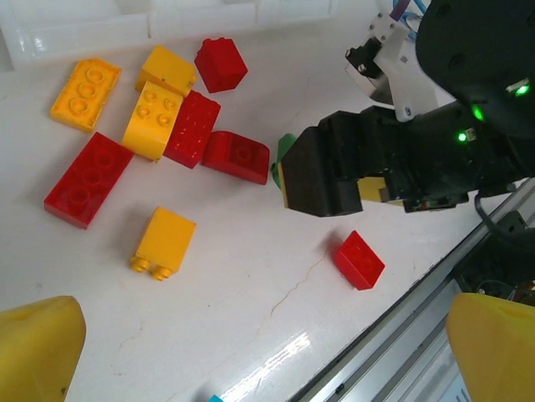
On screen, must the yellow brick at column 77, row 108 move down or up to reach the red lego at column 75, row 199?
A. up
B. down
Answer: B
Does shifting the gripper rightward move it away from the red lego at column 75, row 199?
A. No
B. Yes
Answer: B
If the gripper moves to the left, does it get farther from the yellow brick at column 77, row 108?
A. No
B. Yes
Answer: A
